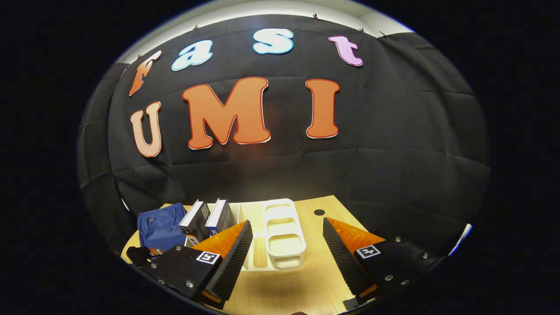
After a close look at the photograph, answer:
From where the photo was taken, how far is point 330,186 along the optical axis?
0.76 metres

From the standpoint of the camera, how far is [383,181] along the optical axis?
0.74 meters

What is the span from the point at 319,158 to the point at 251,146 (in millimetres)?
339

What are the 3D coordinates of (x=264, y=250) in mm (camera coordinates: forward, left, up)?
(412, 56, -368)

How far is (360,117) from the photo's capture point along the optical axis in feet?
2.20

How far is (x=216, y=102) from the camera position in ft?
1.59

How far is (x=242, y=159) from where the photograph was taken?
23.86 inches

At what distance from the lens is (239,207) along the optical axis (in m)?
0.47

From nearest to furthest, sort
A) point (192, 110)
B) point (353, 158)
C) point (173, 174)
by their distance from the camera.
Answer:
point (192, 110) < point (173, 174) < point (353, 158)

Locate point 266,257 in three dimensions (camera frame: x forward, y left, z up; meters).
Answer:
(0.380, 0.049, -0.378)

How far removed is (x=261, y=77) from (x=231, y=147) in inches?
14.63

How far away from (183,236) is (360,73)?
4.234 ft

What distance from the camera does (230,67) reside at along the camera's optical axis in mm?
450

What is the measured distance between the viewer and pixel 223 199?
667mm

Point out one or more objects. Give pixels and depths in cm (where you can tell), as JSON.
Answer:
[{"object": "bag", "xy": [159, 227]}, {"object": "shelf", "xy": [282, 234], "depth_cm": 32.9}]

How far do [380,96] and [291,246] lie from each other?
0.97m

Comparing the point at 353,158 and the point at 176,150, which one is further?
the point at 353,158
